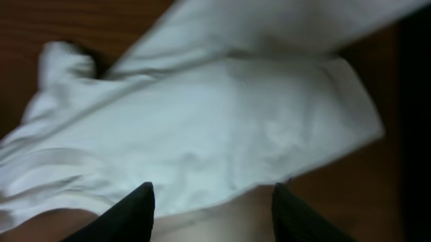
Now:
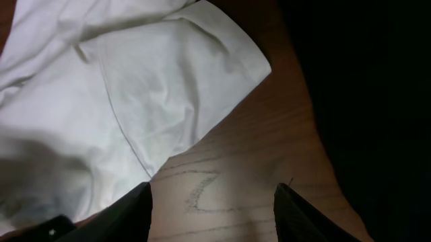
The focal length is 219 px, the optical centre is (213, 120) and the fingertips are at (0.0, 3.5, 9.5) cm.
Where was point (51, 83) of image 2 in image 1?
[189, 84]
